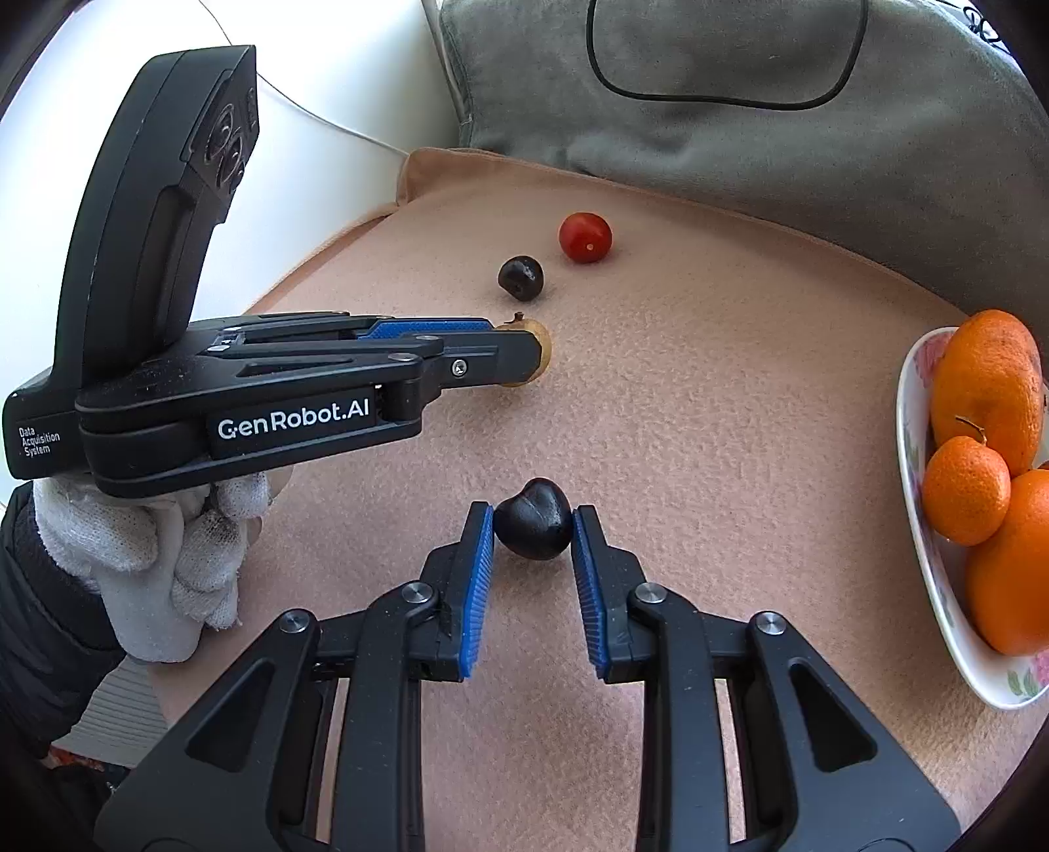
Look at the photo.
- dark plum position in the image: (532,520)
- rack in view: no
